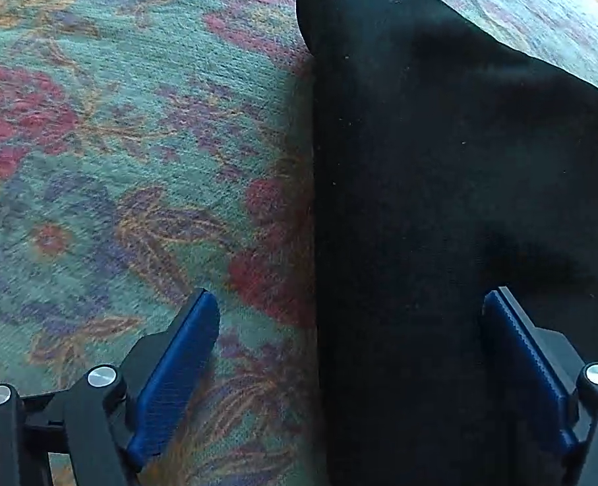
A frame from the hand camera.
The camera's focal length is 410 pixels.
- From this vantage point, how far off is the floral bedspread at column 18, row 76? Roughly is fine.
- It's about 140 millimeters away.
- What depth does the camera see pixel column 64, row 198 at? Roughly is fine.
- 129 millimeters from the camera.
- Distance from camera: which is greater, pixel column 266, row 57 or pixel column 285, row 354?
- It would be pixel column 266, row 57.
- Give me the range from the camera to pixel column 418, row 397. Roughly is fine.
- I'd say 108 millimeters.
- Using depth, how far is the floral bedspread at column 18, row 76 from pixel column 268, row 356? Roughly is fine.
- About 159 millimeters, straight-line.
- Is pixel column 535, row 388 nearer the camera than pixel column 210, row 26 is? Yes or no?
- yes
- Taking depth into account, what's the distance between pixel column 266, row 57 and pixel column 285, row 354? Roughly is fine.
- 150 millimeters
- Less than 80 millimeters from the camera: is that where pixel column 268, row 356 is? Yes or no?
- no
